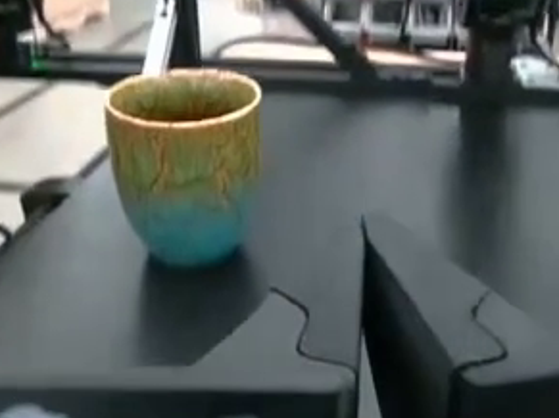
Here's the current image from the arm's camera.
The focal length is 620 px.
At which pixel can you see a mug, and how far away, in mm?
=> <183, 163>, 363 millimetres
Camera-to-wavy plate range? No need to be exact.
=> Can't see any wavy plate.
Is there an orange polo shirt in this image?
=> No.
